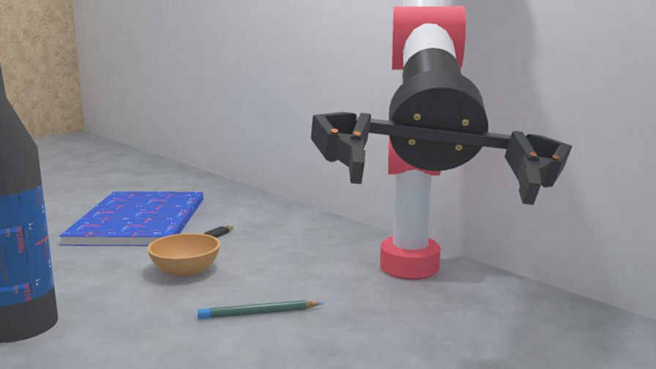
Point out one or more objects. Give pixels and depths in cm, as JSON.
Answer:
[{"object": "plug", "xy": [219, 231], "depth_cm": 90.7}, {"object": "bowl", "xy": [184, 250], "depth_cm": 81.9}, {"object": "pen", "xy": [255, 309], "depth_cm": 67.0}, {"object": "book", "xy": [133, 219], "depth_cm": 94.1}]

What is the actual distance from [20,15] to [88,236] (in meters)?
0.959

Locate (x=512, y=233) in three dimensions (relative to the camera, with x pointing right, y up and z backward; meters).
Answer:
(0.231, -0.061, -0.779)

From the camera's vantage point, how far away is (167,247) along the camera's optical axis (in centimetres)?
81.0

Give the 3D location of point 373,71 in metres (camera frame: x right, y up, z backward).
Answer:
(0.065, 0.164, -0.903)

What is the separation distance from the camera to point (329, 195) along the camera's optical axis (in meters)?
1.022

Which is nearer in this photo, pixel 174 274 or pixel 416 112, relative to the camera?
pixel 416 112

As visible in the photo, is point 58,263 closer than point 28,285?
No

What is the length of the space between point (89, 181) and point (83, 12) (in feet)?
1.991

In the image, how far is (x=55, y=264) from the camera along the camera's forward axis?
0.806 metres

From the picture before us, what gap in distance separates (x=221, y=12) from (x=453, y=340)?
78.3 centimetres

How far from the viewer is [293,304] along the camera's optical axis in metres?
0.678

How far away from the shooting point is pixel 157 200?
3.407 feet

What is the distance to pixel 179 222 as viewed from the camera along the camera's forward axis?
92.9 cm

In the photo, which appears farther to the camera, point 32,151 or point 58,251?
point 58,251

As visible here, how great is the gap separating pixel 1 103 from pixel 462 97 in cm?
42.9

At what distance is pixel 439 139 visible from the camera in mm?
439

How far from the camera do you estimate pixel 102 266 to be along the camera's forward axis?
31.59 inches
